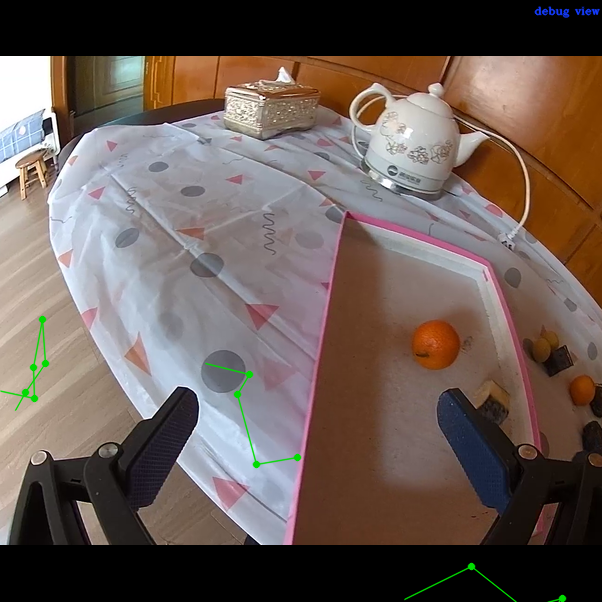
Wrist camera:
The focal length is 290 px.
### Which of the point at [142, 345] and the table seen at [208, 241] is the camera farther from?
The table seen at [208, 241].

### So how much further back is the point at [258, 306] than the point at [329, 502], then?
8.6 cm.

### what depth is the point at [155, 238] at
25.2 cm.

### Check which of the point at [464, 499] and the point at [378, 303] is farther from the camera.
The point at [378, 303].

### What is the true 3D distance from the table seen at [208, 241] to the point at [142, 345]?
11.7 cm.

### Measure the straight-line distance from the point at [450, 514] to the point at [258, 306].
21.4 cm.

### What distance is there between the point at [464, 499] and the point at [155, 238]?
34.6 cm.

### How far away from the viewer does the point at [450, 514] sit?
13.4 cm.

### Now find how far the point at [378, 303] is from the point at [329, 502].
16.7 cm.

